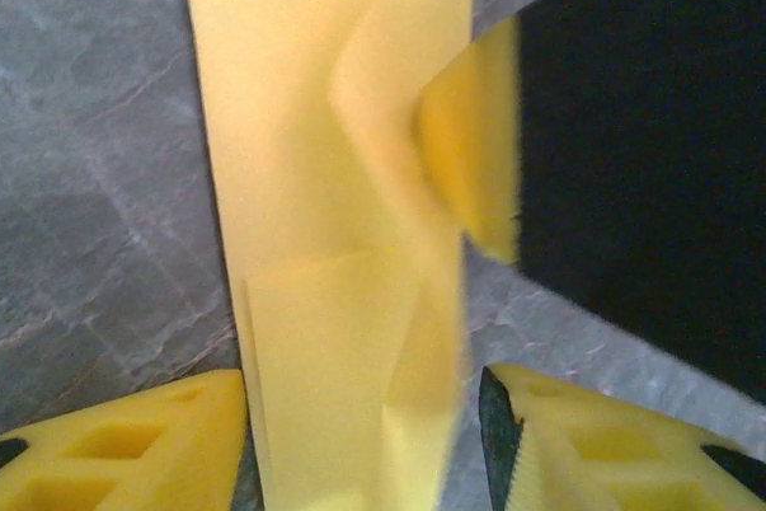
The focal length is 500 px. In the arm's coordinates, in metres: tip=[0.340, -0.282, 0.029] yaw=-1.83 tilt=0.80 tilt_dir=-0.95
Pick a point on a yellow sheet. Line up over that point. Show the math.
Yellow sheet: pixel (329, 8)
Where the gripper would land: (322, 378)
Gap right in the image ≈ -0.001 m
Gap up in the image ≈ 0.081 m
Image right, in the arm's axes = (cos(yaw), sin(yaw)) = (cos(-1.83), sin(-1.83)) = (-0.256, -0.967)
Image up, in the arm's axes = (-sin(yaw), cos(yaw)) = (0.967, -0.256)
Move = gap right * image right + gap up * image up = -0.001 * (-0.256, -0.967) + 0.081 * (0.967, -0.256) = (0.079, -0.020) m
Goal = tip + move = (0.340, -0.282) + (0.079, -0.020) = (0.419, -0.302) m
Length of the move = sqrt(0.079^2 + (-0.020)^2) = 0.081 m
Lined up before moving (within 0.02 m)? 0.081 >= 0.02, so no
